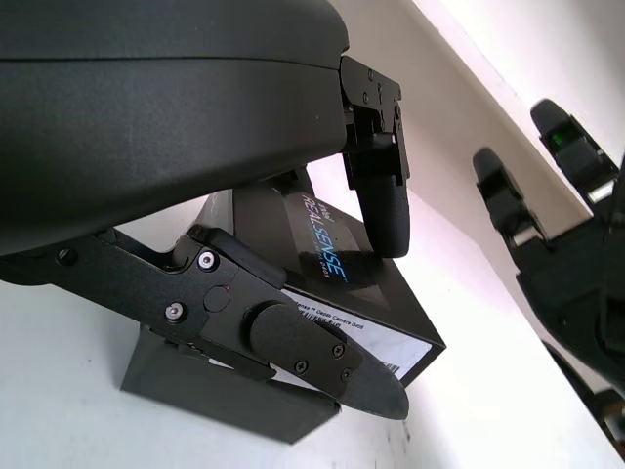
For this image, determine the depth of point (501, 216). (in m) A rough figure will do. Use a full sentence.

The depth of point (501, 216) is 0.38 m.

